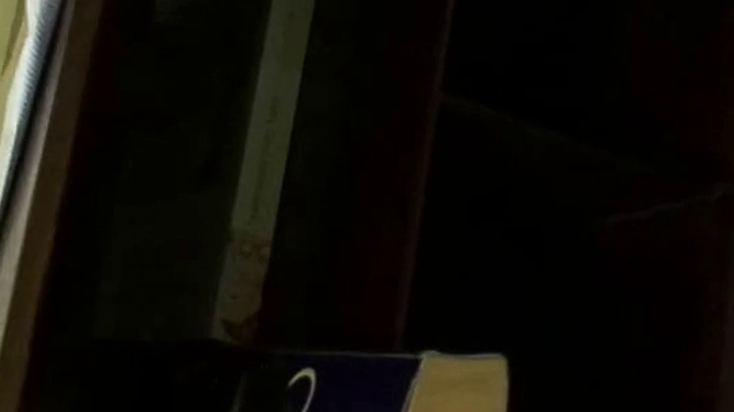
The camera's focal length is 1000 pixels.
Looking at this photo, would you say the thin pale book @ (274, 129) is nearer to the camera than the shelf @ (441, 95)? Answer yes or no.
No
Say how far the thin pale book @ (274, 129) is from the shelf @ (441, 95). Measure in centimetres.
12.8 centimetres
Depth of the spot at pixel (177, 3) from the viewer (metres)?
0.521 metres
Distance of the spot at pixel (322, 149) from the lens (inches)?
17.1 inches
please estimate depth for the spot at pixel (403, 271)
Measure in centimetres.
33.4 centimetres
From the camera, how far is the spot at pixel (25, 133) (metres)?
0.335 metres
